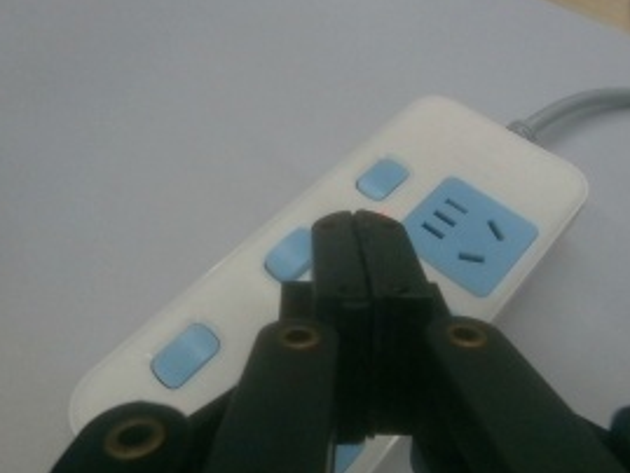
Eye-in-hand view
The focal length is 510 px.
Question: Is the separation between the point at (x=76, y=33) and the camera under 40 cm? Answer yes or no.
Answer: yes

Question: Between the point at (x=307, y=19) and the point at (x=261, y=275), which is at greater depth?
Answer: point at (x=307, y=19)

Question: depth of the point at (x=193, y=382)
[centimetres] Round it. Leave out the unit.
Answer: 13

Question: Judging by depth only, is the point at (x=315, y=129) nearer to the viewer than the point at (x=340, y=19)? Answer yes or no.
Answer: yes

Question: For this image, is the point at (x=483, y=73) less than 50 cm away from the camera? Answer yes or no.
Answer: yes

